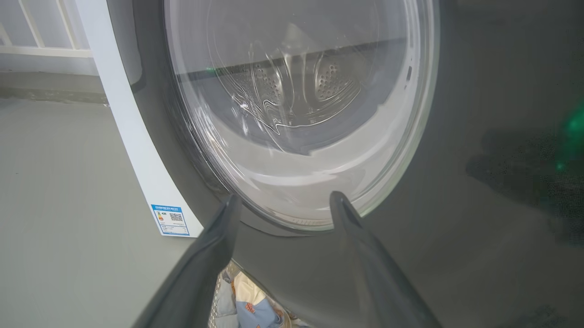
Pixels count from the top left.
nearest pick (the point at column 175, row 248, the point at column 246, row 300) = the point at column 246, row 300
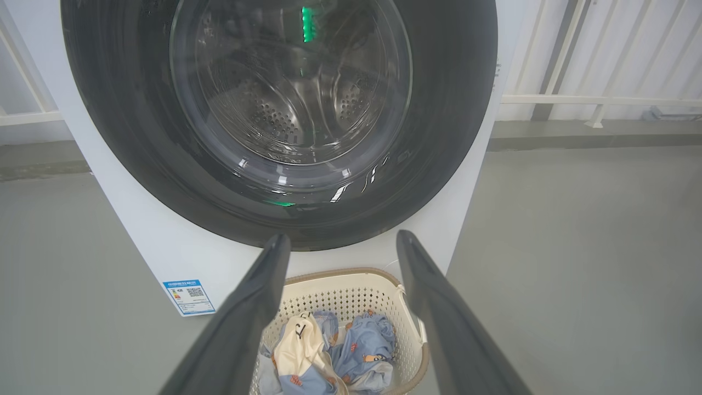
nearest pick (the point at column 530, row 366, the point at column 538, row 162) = the point at column 530, row 366
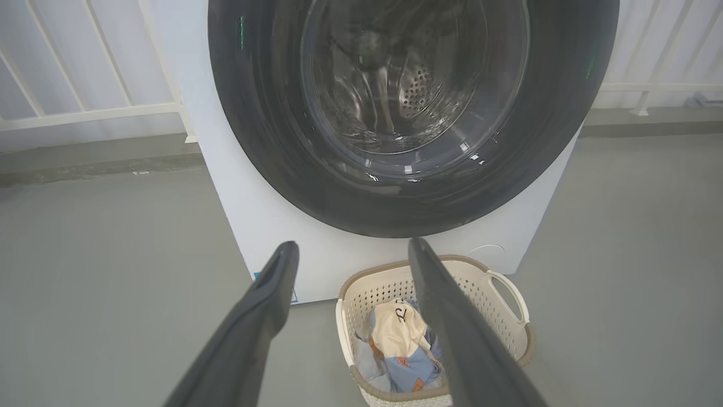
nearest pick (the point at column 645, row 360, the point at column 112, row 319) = the point at column 645, row 360
